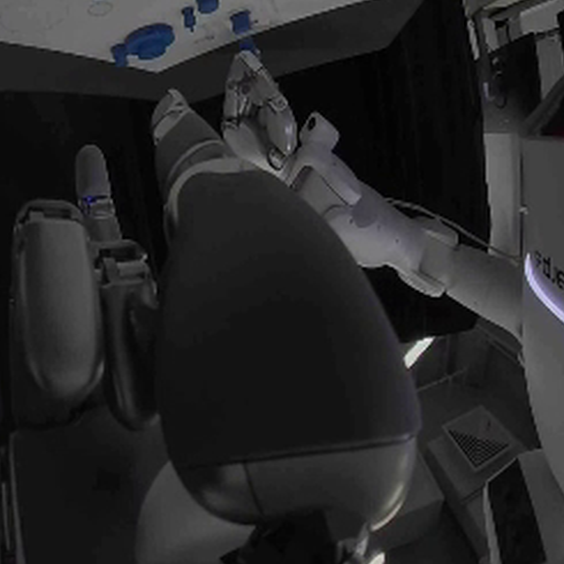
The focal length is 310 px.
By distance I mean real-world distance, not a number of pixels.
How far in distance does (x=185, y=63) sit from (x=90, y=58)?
0.192m

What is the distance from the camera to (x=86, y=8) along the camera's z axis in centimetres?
18.2

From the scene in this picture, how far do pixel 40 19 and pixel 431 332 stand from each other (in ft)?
5.672

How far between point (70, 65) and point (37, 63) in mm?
51

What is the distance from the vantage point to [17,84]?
0.256m

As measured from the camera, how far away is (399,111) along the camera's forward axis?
134.2cm

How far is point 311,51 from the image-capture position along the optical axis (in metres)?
0.593

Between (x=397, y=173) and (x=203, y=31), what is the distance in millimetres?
1258

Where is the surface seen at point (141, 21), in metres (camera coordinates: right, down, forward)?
(-0.134, -0.220, 0.250)

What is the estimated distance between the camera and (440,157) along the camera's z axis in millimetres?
1382

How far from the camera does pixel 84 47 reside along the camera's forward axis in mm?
248

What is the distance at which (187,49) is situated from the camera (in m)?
0.382

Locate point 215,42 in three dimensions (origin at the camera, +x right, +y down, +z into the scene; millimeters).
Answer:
(-81, -277, 385)

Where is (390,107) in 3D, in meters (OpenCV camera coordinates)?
(0.533, -0.603, 1.335)

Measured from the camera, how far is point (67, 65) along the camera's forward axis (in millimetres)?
279

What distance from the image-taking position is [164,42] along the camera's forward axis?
29.4 centimetres

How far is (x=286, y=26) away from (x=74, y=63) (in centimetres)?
31.4
